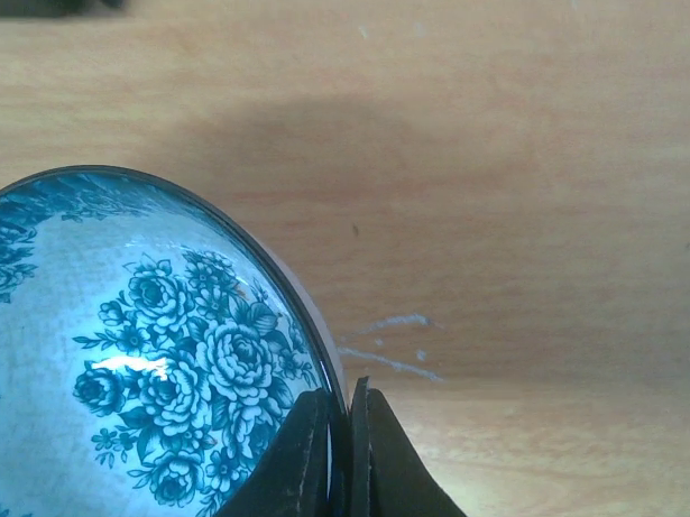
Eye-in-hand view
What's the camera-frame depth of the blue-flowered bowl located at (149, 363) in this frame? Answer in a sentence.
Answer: I'd estimate 13.8 cm.
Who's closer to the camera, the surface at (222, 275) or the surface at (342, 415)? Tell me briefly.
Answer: the surface at (342, 415)
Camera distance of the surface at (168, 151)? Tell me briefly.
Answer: 17.1 cm.
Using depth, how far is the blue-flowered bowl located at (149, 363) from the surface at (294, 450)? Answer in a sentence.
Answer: My estimate is 9.1 cm.
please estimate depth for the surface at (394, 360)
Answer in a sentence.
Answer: It's 16.4 cm away.
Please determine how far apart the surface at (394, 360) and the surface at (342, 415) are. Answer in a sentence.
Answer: It's about 8.3 cm.
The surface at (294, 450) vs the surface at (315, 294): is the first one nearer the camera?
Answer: yes
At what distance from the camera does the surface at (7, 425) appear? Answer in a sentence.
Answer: The camera is 12.7 cm from the surface at (7, 425).
